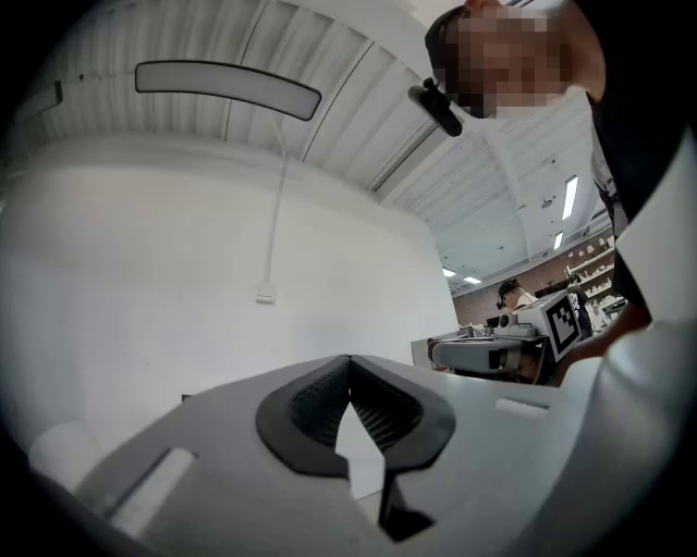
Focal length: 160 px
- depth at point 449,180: 163.8 cm
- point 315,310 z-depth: 89.0 cm
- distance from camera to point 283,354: 71.4 cm
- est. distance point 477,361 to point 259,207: 120.7 cm
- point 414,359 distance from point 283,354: 90.9 cm
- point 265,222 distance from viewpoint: 92.8 cm
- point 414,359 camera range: 108.5 cm
